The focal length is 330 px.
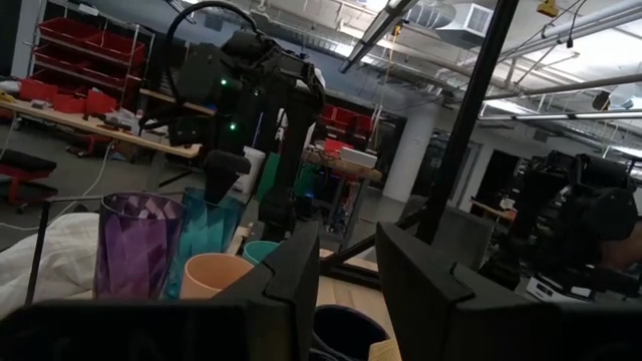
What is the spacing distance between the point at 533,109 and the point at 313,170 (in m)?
3.962

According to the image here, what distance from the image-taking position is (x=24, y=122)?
4.512 meters

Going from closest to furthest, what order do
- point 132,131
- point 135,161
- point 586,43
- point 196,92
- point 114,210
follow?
point 114,210
point 196,92
point 132,131
point 586,43
point 135,161

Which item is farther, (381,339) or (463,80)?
(463,80)

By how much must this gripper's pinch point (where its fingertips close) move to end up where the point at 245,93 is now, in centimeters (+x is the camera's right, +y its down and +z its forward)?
(-12.2, -14.8, 35.7)

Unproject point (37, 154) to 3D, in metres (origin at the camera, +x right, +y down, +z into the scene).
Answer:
(-3.219, -0.325, 3.619)

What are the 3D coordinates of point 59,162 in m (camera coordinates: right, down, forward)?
(-2.953, -0.233, 3.599)

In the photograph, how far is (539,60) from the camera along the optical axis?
416.9cm

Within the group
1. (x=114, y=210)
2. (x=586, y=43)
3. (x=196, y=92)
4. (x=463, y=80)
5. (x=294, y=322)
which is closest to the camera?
(x=294, y=322)

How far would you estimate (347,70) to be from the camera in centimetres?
544.8

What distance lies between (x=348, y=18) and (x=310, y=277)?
5116 millimetres

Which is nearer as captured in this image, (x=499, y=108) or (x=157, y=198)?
(x=157, y=198)

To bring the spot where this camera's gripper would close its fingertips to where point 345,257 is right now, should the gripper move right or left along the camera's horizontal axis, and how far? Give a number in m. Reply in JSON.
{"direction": "right", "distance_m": 0.048}

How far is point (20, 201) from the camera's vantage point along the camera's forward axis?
8.301 ft

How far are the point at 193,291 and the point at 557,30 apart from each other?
446.1 centimetres

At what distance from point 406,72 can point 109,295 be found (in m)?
5.736

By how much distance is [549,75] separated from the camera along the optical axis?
4.433 meters

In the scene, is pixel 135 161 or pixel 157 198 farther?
pixel 135 161

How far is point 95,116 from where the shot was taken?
2.527 m

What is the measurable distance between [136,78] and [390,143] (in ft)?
13.271

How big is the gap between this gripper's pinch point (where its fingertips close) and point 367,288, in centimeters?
77.5

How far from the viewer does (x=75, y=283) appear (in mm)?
475

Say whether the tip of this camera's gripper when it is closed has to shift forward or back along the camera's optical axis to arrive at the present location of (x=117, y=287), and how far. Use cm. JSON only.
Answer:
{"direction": "forward", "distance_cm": 24.8}

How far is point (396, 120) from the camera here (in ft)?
18.224

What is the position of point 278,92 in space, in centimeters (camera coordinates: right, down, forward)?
(-7.1, -14.5, 51.6)

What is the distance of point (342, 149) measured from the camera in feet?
8.930

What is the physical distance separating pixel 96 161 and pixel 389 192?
14.164 ft
